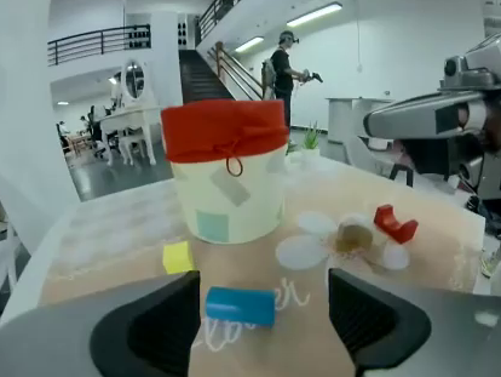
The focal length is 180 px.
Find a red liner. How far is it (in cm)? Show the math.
Position in the image: (224, 131)
Opposite edges: (222, 99), (226, 160)
Size in the image = √((226 - 222)² + (160 - 99)²) = 61 px
Actual size ≈ 6.3 cm
Depth = focal length × actual size / size in the image = 180 × 6.3 / 61 = 18.6 cm
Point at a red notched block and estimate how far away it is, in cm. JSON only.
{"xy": [397, 228], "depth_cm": 22.8}
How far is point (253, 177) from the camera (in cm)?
21.9
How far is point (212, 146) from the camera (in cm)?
18.8
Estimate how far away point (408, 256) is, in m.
0.198
